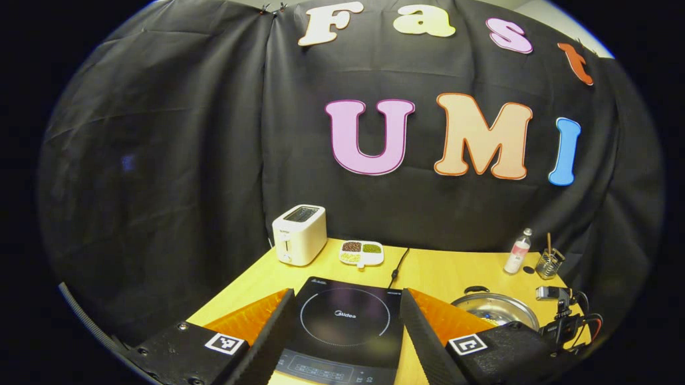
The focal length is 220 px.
How far from the point at (429,122) is the cooktop at (349,335) (cm)? -> 68.2 cm.
What is the depth value of the cooktop at (349,335) (cm)? -> 32.3 cm.
Along the viewing direction, how far away is the point at (360,260) (cm)? -> 66.0 cm.
From where the camera is, is the point at (467,255) the more distant one compared to the point at (498,167)? (Y/N) -> Y.
